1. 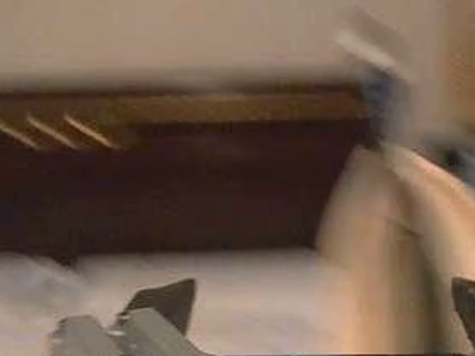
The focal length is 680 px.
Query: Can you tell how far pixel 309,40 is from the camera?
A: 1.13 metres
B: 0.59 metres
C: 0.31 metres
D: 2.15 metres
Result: D
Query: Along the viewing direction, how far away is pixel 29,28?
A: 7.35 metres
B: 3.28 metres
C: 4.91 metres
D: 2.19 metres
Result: D
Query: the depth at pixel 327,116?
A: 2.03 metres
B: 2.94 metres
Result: A
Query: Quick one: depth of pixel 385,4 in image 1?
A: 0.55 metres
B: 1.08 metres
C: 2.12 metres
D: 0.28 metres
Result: C
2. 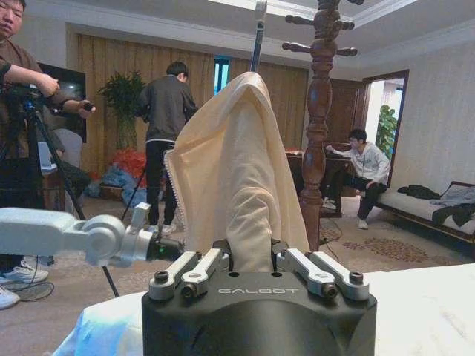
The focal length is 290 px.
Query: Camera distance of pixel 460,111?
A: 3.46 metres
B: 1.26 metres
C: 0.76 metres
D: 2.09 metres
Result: A
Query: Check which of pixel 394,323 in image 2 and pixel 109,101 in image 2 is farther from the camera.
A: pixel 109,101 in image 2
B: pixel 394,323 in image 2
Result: A
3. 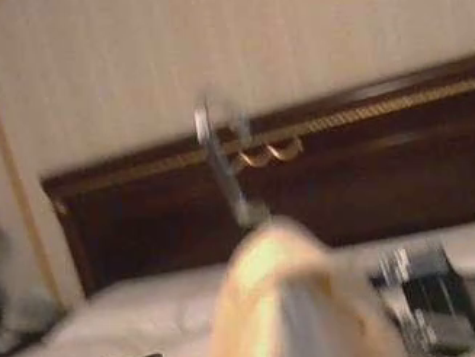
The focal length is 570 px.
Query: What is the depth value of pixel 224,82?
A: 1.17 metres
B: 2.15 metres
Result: B
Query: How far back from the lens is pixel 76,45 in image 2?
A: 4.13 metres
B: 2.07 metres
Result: A
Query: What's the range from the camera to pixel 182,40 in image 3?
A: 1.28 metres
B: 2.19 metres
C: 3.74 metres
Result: B
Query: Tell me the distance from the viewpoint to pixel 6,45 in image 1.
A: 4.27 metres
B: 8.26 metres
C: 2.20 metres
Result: C
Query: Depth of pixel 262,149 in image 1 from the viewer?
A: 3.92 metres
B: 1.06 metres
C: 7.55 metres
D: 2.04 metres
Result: D
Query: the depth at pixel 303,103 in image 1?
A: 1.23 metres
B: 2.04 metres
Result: B
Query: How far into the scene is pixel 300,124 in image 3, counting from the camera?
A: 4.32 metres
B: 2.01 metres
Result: B
